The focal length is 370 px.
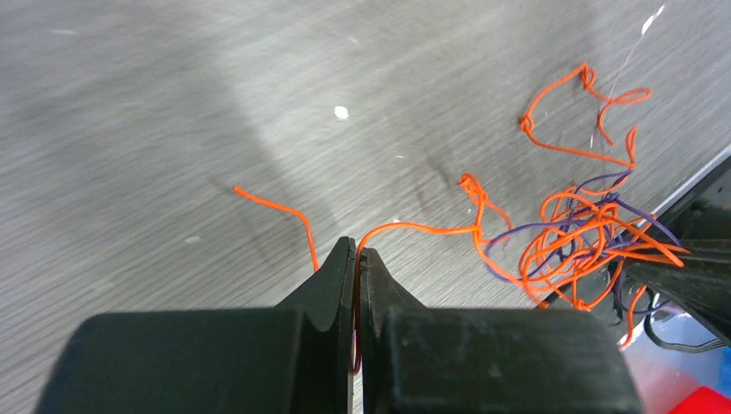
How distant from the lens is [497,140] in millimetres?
210

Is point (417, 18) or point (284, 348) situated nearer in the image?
point (284, 348)

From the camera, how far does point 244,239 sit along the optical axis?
0.157m

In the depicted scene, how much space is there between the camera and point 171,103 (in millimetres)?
132

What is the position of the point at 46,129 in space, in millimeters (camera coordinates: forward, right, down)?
(118, -102, -25)

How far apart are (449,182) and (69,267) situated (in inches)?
6.69

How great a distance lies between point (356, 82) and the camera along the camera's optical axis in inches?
6.39

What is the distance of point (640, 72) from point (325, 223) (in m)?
0.249

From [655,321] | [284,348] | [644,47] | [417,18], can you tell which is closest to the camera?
[284,348]

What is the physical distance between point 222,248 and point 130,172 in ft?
0.146

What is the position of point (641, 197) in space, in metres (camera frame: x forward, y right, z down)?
(0.302, 0.226, -0.009)

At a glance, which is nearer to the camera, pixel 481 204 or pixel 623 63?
pixel 481 204

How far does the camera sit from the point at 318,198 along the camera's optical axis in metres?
0.168

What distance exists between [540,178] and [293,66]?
17.0 cm

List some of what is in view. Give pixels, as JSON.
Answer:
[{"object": "single orange strand", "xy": [399, 225]}]

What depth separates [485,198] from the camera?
0.218 metres

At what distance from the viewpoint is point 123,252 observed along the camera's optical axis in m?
0.137

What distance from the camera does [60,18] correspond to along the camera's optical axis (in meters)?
0.113
